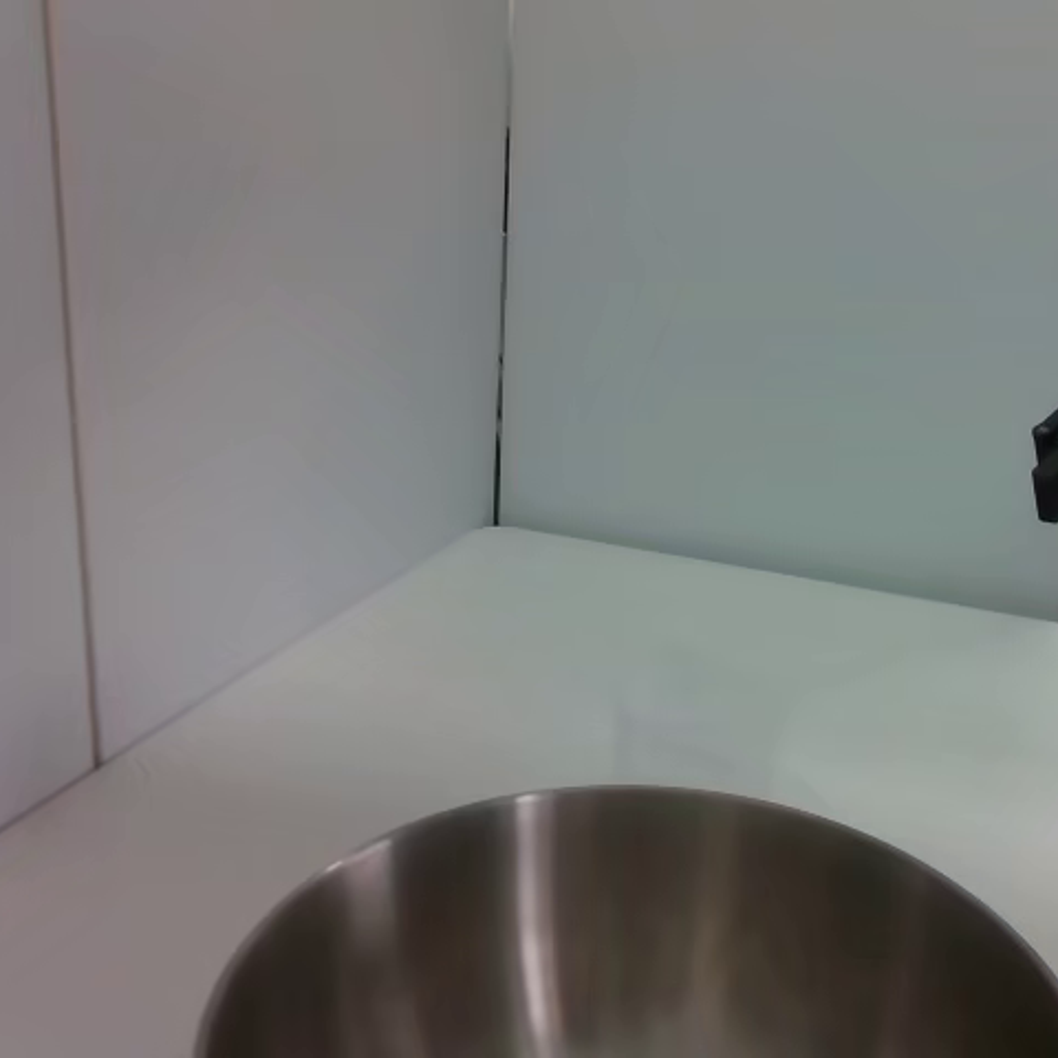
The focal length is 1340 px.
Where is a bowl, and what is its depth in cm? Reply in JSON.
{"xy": [569, 924], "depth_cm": 42.1}
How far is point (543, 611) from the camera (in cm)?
80.3
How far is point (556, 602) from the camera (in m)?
0.815
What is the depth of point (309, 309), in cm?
68.6
